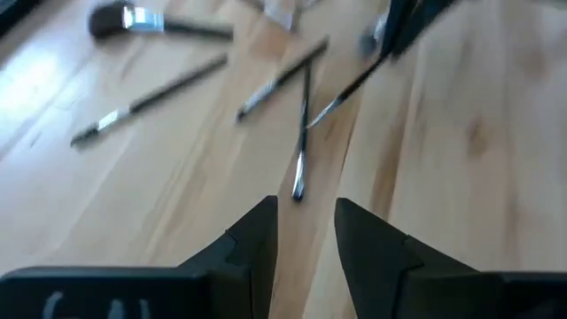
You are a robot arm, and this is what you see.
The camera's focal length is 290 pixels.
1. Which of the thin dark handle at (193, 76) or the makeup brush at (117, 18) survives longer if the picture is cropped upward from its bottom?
the makeup brush
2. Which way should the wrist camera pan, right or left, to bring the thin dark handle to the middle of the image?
left
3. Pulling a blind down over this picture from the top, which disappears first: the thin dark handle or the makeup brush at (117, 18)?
the makeup brush
